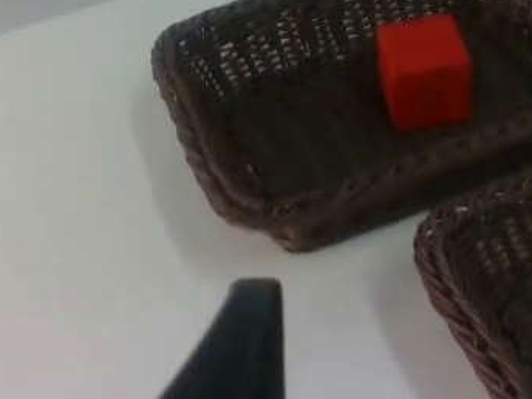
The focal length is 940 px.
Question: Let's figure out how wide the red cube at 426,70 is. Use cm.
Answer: Just about 5.5 centimeters.

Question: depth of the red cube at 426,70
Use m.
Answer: Estimated at 0.566 meters.

